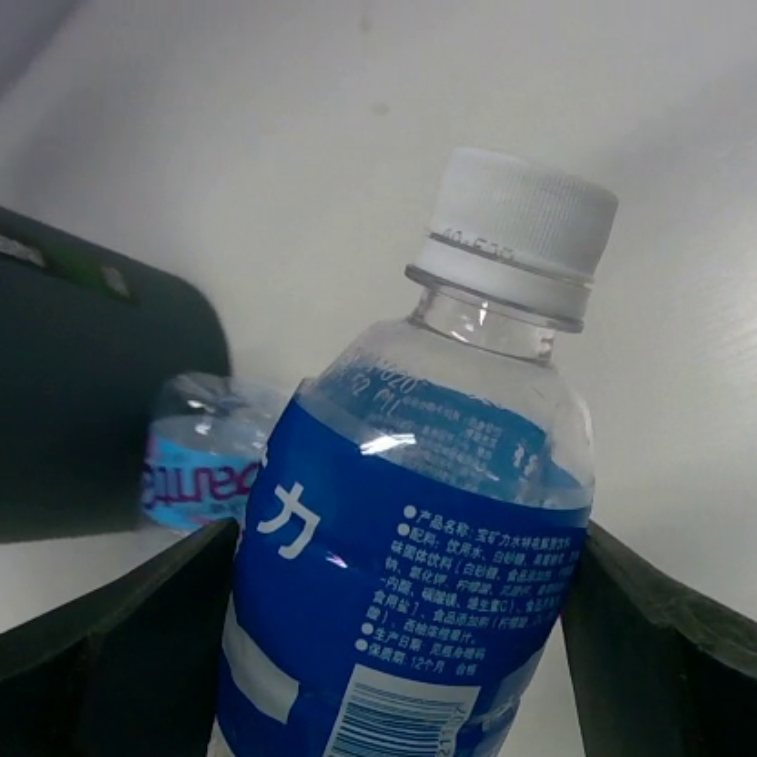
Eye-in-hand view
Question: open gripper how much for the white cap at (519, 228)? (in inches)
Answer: 1.1 in

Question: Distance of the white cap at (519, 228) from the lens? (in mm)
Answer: 110 mm

